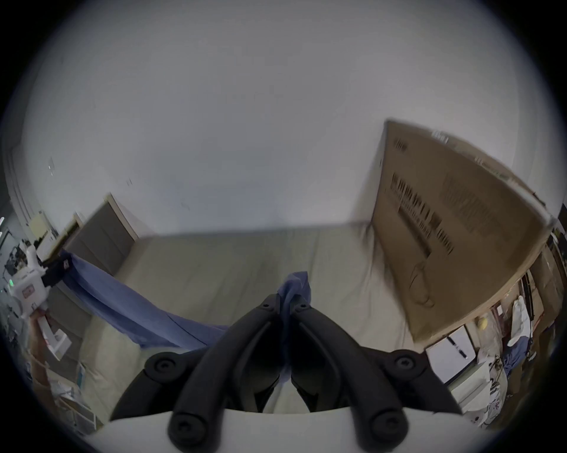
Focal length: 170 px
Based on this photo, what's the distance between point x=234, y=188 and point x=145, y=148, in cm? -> Around 48.2 centimeters.
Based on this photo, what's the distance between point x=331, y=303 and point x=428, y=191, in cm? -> Around 43.7 centimeters.
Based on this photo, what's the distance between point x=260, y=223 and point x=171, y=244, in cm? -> Around 49.8 centimeters.
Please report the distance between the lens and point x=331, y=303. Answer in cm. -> It's roughly 47.9 centimeters from the lens.
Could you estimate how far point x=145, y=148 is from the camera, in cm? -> Roughly 53.2 centimeters from the viewpoint.
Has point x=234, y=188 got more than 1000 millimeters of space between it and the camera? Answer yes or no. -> no
